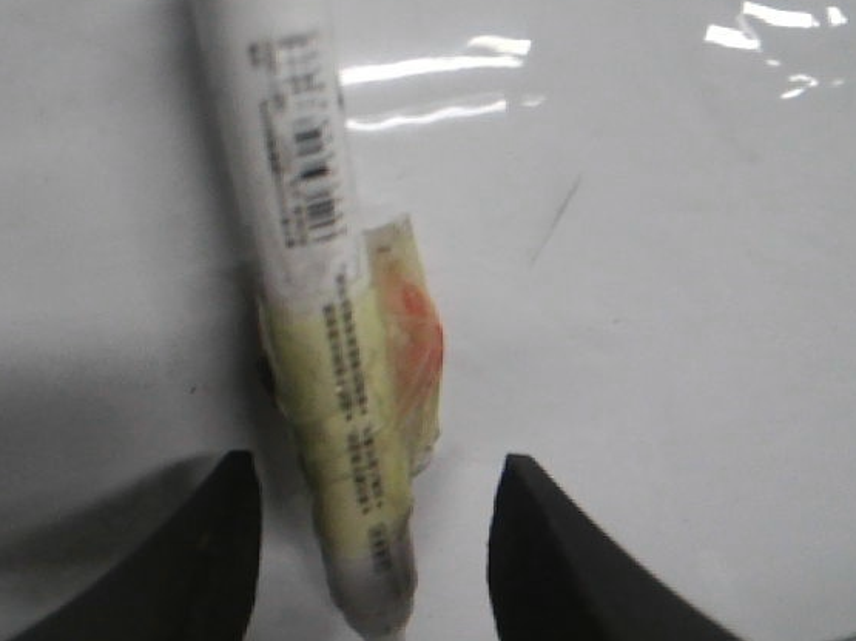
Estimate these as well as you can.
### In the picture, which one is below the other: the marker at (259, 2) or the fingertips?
The fingertips.

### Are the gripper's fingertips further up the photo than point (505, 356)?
No.

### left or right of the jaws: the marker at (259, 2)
Left.

